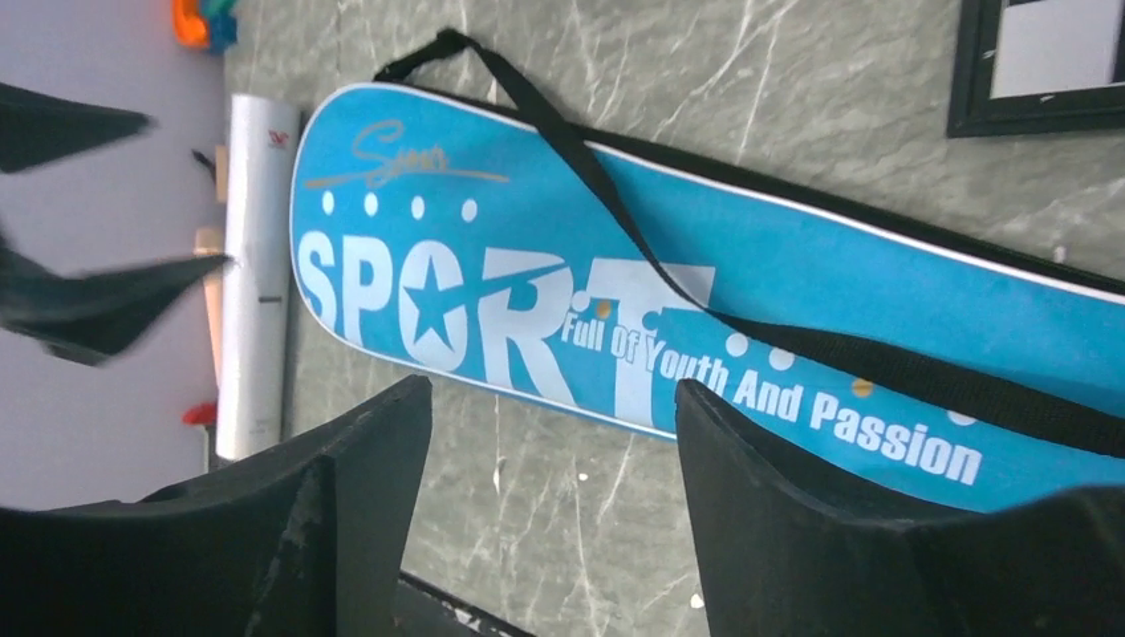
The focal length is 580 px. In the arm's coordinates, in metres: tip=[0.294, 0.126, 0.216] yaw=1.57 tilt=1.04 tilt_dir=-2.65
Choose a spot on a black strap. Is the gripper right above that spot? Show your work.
Black strap: at (916, 374)
Spot straight below the gripper: (779, 352)
Error right in the picture ≈ 0.058 m
Error up in the picture ≈ -0.008 m
Picture right, in the arm's axes = (cos(yaw), sin(yaw)) = (cos(1.57), sin(1.57)) = (0.001, 1.000)
Picture up, in the arm's axes = (-sin(yaw), cos(yaw)) = (-1.000, 0.001)
Move = error right × picture right + error up × picture up = 0.058 × (0.001, 1.000) + (-0.008) × (-1.000, 0.001) = (0.008, 0.058) m
New position = tip + move = (0.294, 0.126) + (0.008, 0.058) = (0.302, 0.184) m
Length of the move = √(0.008² + 0.058²) = 0.059 m
Lined up (within 0.02 m)? 0.059 ≥ 0.02, so no
